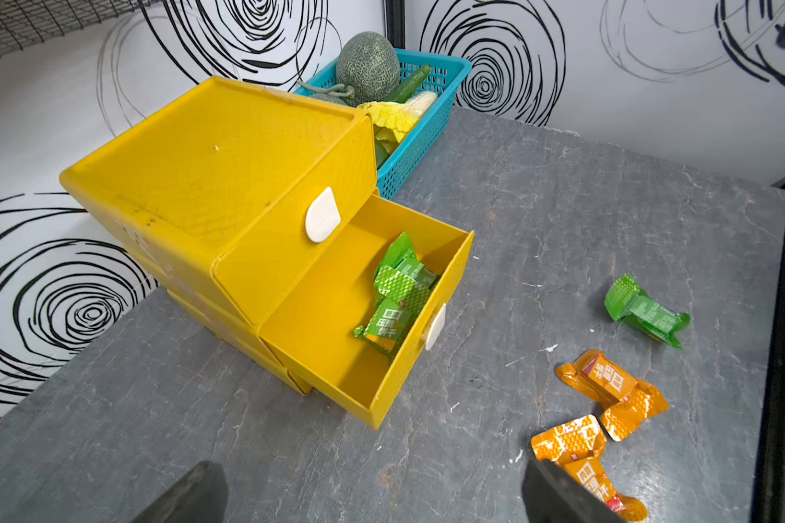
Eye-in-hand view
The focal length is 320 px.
To slide the green cookie packet located at <633, 308> toward the top white tab handle located at <323, 217>, which way do I push it, right or left, from the camera's view? left
A person faces the camera. To push the green cookie packet located at <633, 308> toward the top white tab handle located at <323, 217>, which way should they slide it, their left or right? right
